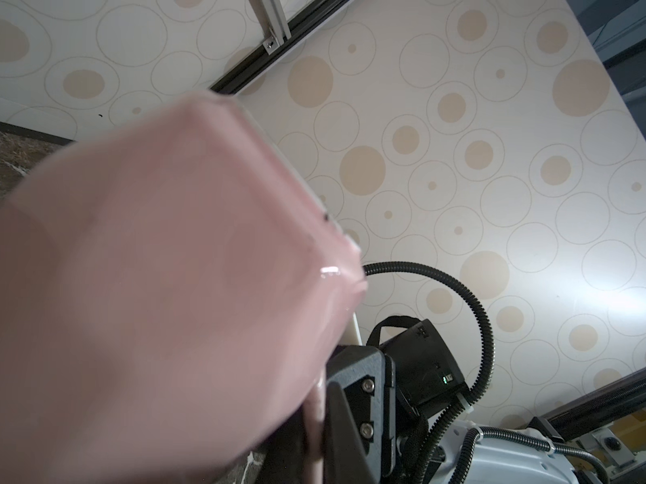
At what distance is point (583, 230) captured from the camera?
60.4 cm

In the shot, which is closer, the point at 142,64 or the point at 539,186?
the point at 142,64

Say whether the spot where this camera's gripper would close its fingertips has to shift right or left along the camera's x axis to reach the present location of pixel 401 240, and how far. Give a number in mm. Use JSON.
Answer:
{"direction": "right", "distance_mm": 186}

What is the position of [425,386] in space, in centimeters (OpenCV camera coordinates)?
(8.4, 11.2, 22.7)

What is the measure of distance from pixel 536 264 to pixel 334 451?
2.378ft

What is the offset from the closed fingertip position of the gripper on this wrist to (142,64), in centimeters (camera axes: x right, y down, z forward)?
(-31.1, -34.1, 36.5)

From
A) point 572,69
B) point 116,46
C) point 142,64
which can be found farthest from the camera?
point 572,69

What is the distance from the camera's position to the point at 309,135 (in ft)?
2.071

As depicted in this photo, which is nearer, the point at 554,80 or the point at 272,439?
the point at 272,439

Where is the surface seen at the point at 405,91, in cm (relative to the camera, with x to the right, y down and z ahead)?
(17.9, -30.9, 60.5)

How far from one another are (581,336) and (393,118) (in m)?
0.616

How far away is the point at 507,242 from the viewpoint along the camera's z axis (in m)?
0.618

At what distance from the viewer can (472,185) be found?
612 millimetres

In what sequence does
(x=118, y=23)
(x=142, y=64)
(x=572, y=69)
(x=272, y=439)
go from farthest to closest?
(x=572, y=69), (x=142, y=64), (x=118, y=23), (x=272, y=439)

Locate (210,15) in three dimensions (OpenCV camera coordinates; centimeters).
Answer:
(-19.5, -36.6, 46.0)

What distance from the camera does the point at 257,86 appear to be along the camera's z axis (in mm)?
628

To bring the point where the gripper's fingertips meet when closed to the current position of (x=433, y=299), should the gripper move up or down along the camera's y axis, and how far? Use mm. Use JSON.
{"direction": "down", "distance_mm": 75}

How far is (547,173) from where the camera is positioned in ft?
1.962

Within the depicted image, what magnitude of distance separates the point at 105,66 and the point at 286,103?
0.337 m

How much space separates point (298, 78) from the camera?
2.034ft

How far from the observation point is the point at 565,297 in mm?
620

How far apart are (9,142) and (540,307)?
3.286ft

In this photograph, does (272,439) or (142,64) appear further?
(142,64)

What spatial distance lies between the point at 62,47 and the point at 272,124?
1.201 feet

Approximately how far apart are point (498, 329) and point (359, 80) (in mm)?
615

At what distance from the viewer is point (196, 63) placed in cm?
52.8

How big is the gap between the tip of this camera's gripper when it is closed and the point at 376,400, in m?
0.085
